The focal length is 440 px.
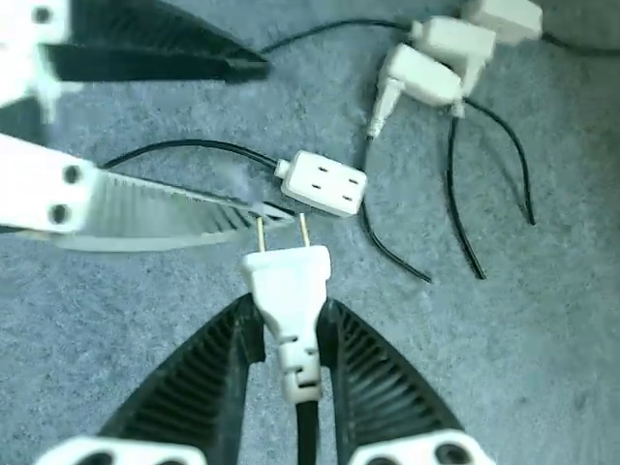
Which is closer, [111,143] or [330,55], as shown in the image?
[111,143]

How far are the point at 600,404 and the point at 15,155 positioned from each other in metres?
0.435

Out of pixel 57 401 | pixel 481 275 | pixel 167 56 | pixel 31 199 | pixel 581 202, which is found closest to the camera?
pixel 31 199

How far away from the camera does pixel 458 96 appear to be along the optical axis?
0.967ft

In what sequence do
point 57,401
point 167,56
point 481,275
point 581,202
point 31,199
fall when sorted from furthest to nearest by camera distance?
point 581,202
point 481,275
point 57,401
point 167,56
point 31,199

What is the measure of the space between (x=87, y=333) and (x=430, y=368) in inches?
9.09

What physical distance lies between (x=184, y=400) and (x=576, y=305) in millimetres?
358

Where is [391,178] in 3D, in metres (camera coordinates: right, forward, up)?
(0.050, 0.309, 0.039)

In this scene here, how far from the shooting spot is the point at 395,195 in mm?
310

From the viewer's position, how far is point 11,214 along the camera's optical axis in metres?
0.100

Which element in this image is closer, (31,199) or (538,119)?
(31,199)

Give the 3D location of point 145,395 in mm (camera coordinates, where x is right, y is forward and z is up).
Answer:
(-35, 87, -32)

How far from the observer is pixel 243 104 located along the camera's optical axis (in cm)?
28.0

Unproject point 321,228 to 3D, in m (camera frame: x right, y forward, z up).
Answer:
(0.000, 0.295, 0.004)

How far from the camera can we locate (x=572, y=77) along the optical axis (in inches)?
13.63

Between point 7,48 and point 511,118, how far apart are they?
31.9 centimetres

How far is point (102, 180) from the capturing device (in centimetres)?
11.2

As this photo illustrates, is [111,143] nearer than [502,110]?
Yes

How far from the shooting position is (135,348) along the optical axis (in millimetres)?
268

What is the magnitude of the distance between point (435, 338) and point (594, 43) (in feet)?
0.881

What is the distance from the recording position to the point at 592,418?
0.364m

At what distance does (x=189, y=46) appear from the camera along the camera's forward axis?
0.129 meters

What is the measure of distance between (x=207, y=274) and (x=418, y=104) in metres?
0.187
